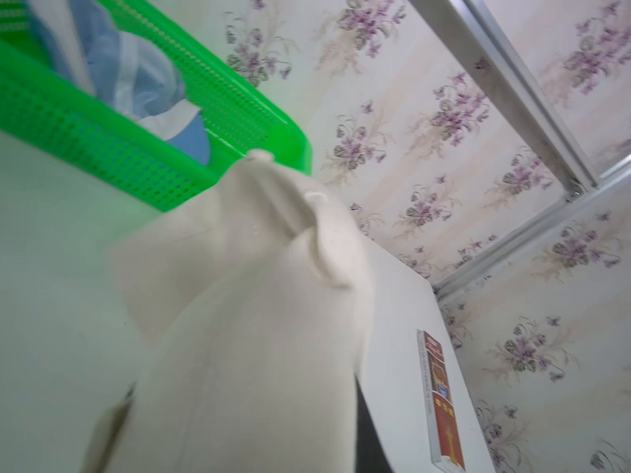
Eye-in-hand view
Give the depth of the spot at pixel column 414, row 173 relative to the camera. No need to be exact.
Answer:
56 cm.
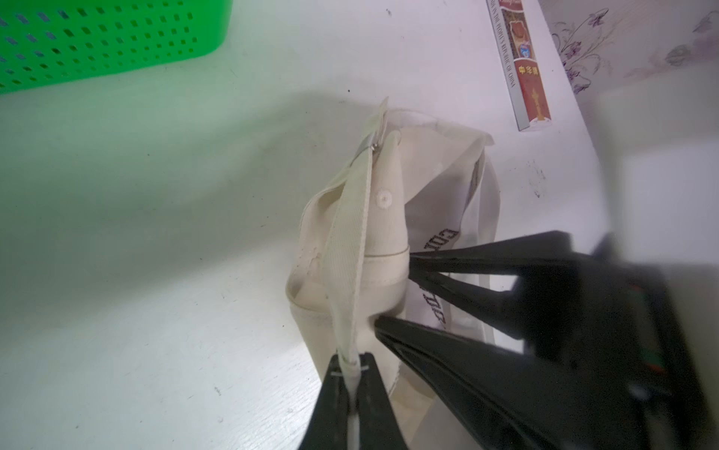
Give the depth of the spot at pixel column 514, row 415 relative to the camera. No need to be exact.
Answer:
8 cm.
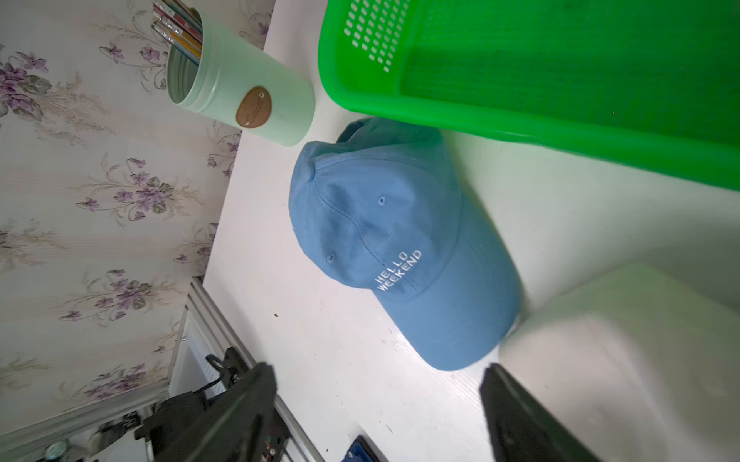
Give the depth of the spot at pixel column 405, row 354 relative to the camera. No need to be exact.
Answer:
30 cm.
